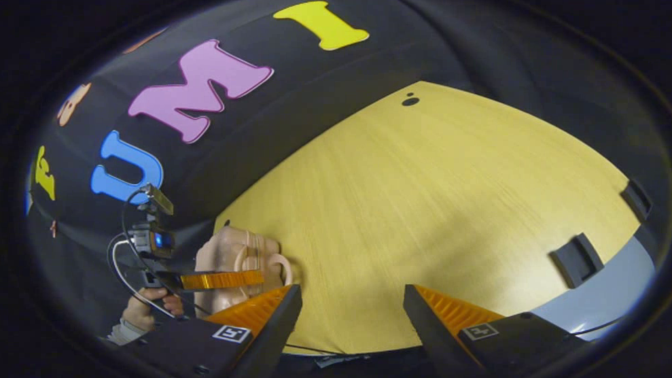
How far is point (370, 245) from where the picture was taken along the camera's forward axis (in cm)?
34.1

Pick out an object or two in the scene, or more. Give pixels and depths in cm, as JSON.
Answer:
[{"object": "wooden table", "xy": [454, 185], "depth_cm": 31.4}, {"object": "suitcase", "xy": [225, 256], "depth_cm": 34.0}]

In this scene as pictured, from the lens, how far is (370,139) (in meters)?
0.519

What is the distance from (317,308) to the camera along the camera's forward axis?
32.0 cm

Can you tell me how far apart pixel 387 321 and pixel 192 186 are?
847 mm

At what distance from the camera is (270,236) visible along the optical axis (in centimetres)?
53.2

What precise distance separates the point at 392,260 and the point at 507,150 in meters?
0.333

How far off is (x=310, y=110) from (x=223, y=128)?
292mm

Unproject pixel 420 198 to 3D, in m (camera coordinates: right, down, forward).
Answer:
(0.147, 0.014, 0.340)

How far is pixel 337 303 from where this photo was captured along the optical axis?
306mm

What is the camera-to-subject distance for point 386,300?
0.861 ft

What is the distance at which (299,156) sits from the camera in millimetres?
694

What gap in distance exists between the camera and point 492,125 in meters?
0.328

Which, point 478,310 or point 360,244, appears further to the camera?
point 360,244

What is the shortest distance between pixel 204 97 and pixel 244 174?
0.412 m

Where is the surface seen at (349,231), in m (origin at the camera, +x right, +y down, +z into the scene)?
(0.026, 0.092, 0.388)

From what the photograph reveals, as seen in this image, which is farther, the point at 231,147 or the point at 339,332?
the point at 231,147

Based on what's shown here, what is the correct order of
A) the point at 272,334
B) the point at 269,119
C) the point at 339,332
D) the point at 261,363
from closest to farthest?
the point at 261,363, the point at 272,334, the point at 339,332, the point at 269,119
